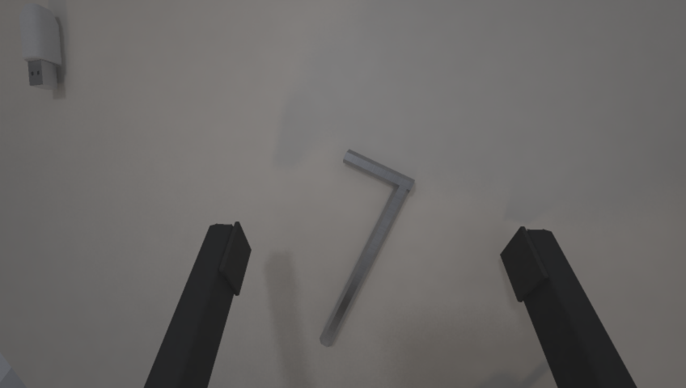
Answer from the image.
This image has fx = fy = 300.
how far sideways is the point at 82,67 from the tool tip
[centimeters] Answer in a sentence.
Answer: Compared with the fingertips, the point at 82,67 sits off to the side by 14.7cm left.
Estimate how much forward motion is left before the fingertips come level with the hex key. [centimeters] Answer in a sentence.
Answer: The forward offset of the hex key from the gripper's fingertips along the tool axis is 0.9cm.
How deep is the point at 531,68 relative to the fingertips, in the gripper's pointing direction, in centimeters? Answer in a sentence.
Answer: Depth-wise, along the approach, the point at 531,68 lies in front of the fingers by 5.6cm.
In this picture, the point at 537,216 is left of the gripper or right? Answer in a sentence.
Answer: To reach the point at 537,216, the hand has to go right.
Tell me the sideways offset of the point at 531,68 relative to the end effector. [centimeters] Answer in a sentence.
Answer: The lateral move that lines the hand up with the point at 531,68 is 6.1cm right.
if the hand moves 4cm straight ahead, does it still fall short of the point at 82,67
Write 1 for yes and 0 for no.
Answer: 1
For this frame, decide whether the end effector is aligned with the hex key to within 2.9cm. Write 1 for yes and 0 for no.
Answer: 1
In the approach direction, what's the distance between the fingertips and the point at 537,216, in centimeters? Answer in a sentence.
Answer: The axial distance from the jaws to the point at 537,216 is 1.4cm.
